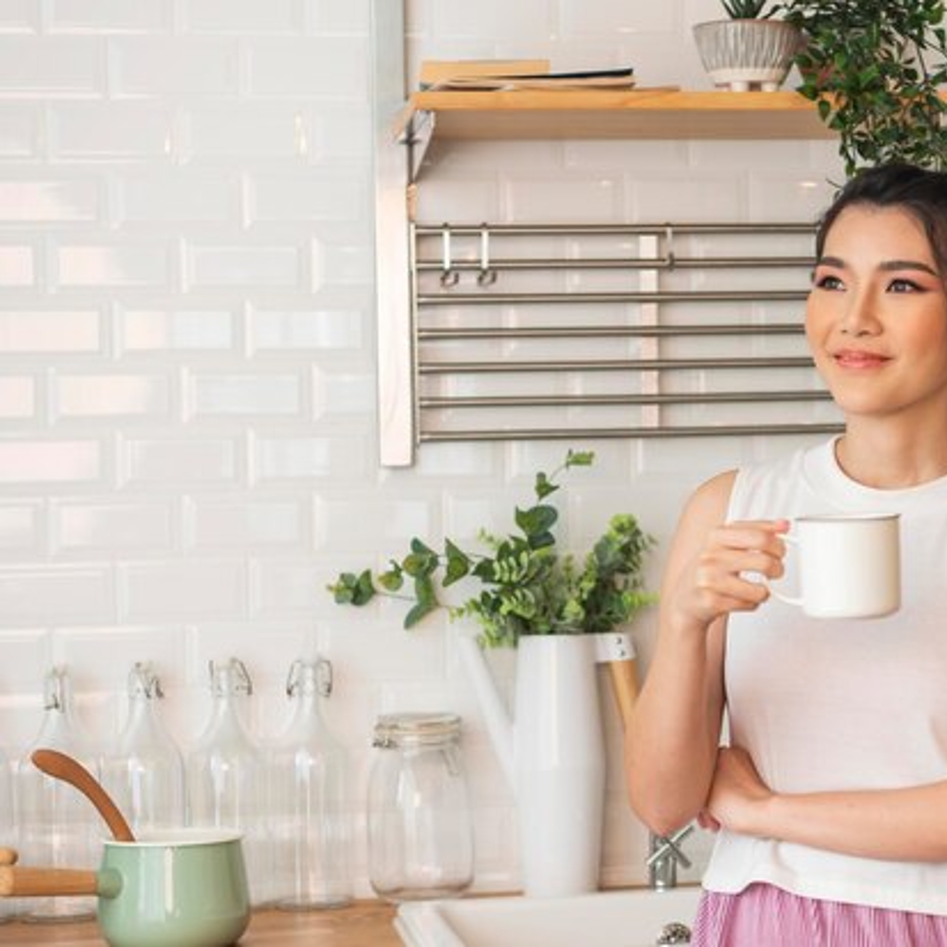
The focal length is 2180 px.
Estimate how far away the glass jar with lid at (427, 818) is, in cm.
286.9
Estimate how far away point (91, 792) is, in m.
2.543
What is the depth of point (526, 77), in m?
2.719
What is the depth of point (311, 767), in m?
2.891
